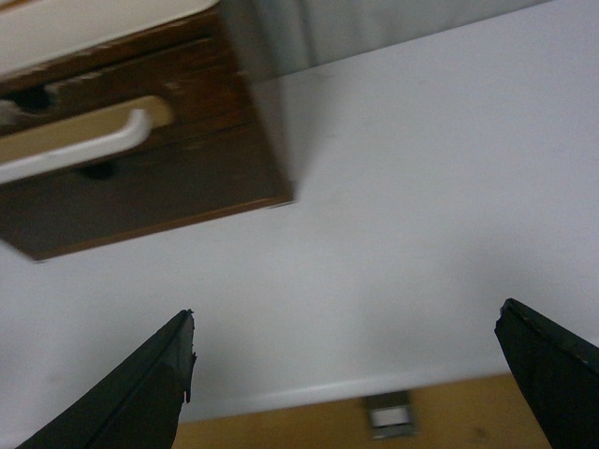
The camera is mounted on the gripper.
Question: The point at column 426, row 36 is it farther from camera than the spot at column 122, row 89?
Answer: Yes.

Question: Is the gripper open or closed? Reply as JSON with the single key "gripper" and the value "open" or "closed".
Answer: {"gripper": "open"}

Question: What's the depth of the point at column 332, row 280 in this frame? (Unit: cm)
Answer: 34.1 centimeters.

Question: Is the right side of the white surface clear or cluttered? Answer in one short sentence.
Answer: The right side of the white surface is clear.

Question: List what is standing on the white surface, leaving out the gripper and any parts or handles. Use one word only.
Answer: Cabinet

